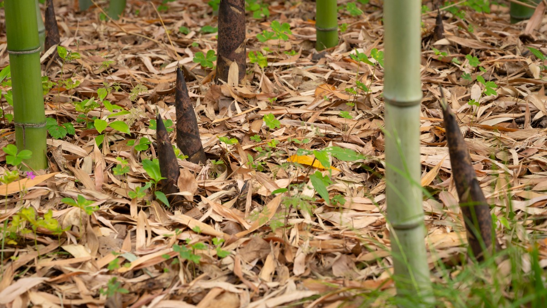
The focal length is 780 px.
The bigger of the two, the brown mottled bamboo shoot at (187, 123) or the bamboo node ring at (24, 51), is the brown mottled bamboo shoot.
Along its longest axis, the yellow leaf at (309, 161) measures 0.13 m.
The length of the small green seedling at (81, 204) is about 0.08 m.
